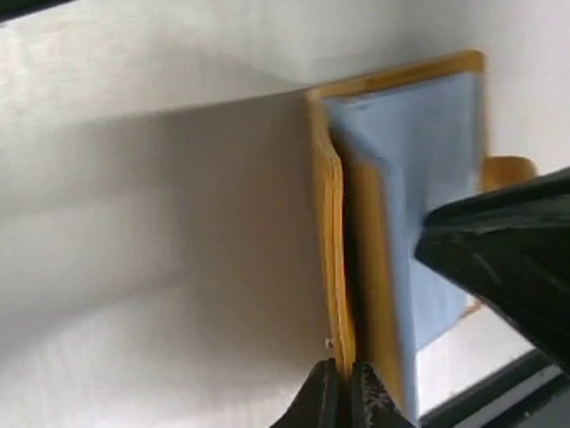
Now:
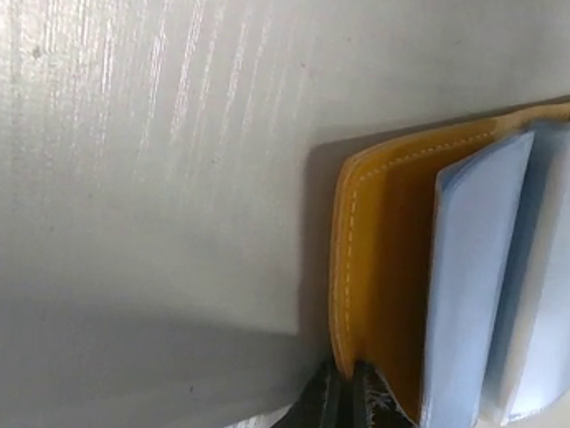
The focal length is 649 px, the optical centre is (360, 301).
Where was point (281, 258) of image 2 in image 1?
[54, 255]
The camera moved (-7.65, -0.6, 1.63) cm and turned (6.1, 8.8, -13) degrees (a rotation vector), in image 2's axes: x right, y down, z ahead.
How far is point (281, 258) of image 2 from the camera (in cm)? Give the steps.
Same point in image 1: (54, 255)
Lens distortion: small
Corrected for the turn = (54, 255) rotated by (-6.1, -8.8, 13) degrees = (-62, 238)
Parallax in x = -62 - 281 = -343 px
Pixels from centre = -62 - 360 = -422 px
Depth = (focal length * move right - pixels from centre * move ahead) / parallax = (649 * (-7.65) - (-422) * 1.63) / (-343) = (-4964.85 - (-687.86)) / (-343) = -4276.99 / (-343) = 12.5 cm
